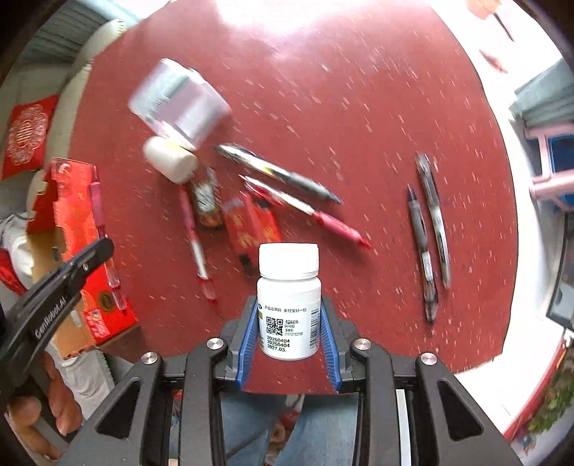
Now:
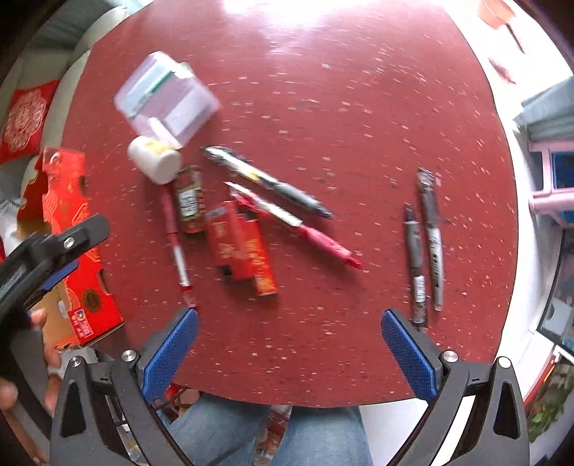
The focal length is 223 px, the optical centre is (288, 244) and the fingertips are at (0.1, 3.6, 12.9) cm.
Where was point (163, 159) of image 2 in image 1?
[180, 158]
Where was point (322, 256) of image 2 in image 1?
[335, 240]
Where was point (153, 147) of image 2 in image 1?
[170, 147]
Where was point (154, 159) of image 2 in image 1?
[172, 159]
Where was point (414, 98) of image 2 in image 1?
[407, 91]
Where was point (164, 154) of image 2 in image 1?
[180, 153]
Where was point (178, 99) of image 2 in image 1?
[190, 102]
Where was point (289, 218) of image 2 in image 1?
[303, 206]
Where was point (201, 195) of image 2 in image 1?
[218, 191]
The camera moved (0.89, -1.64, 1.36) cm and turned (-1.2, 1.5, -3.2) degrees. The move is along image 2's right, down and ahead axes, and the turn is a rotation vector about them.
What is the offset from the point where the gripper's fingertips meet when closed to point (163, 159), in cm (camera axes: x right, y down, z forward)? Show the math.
In image 1: (180, 158)
Lens distortion: too large to triangulate
Depth ≈ 17.8 cm
Right of the camera ≈ -12.1 cm
Down from the camera ≈ -8.2 cm
From the fingertips = (right, down, depth) - fingertips = (-12.1, -8.2, 17.8) - (0.1, 3.6, 12.9) = (-12.2, -11.8, 4.9) cm
Is that point where the fingertips would close? no
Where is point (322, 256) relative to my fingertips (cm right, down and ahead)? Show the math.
In image 1: (335, 240)
Lens distortion: small
Without the rotation = (335, 240) rotated by (1.2, -1.5, 3.2) degrees = (329, 238)
Parallax in y = 238 - 256 = -18 px
Pixels from centre = 238 - 244 = -6 px
Depth = (focal length × move down - pixels from centre × move ahead) / parallax = (223 × (-1.64) - (-6) × 1.36) / (-18) = (-365.72 - (-8.16)) / (-18) = -357.56 / (-18) = 19.9 cm
Right of the camera = (x - centre x) × depth / focal length = (322 - 288) × 19.9 / 223 = 3.0 cm
Down from the camera = (y - centre y) × depth / focal length = (256 - 244) × 19.9 / 223 = 1.1 cm
From the fingertips = (right, down, depth) - fingertips = (3.0, 1.1, 19.9) - (0.1, 3.6, 12.9) = (2.9, -2.5, 7.0) cm
Is that point where the fingertips would close? no
